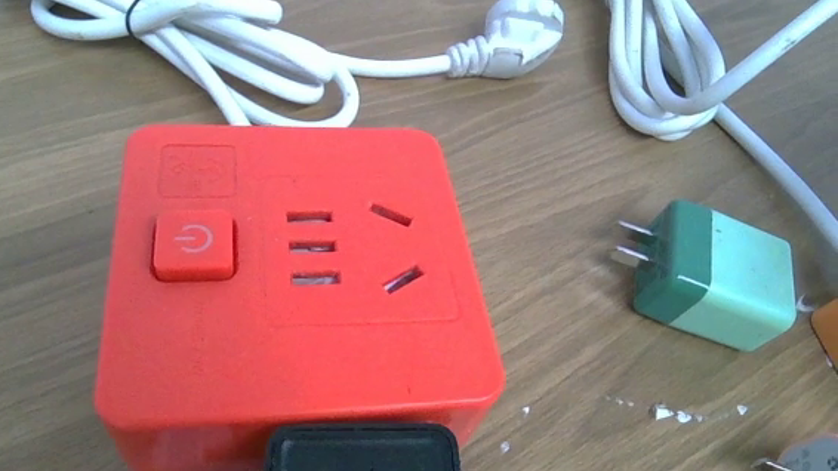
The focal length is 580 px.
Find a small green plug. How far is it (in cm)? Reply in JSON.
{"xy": [714, 277], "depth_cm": 19.0}
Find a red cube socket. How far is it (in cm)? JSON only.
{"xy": [293, 282], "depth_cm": 9.3}
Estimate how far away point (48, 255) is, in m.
0.189
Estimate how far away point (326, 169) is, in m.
0.104
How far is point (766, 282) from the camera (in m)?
0.193
